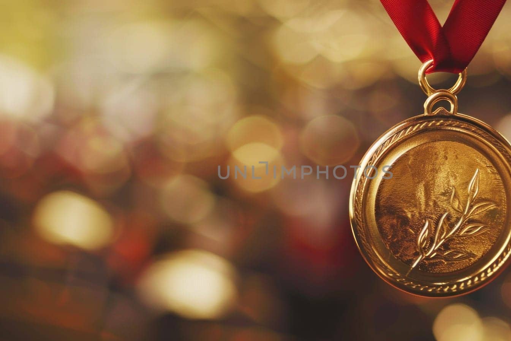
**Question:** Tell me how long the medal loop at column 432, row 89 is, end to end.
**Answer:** 1.6 centimeters

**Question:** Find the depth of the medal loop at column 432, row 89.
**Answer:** 18.3 centimeters

